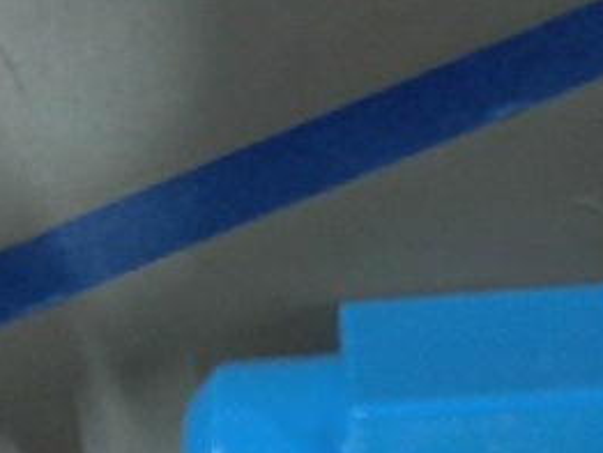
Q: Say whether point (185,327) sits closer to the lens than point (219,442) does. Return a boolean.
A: false
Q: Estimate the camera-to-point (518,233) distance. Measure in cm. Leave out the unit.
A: 14.7
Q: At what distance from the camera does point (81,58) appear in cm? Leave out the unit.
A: 14.0
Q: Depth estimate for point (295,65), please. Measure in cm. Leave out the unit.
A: 14.0
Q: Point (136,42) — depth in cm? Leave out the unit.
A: 13.9
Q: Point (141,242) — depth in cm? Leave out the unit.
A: 14.8
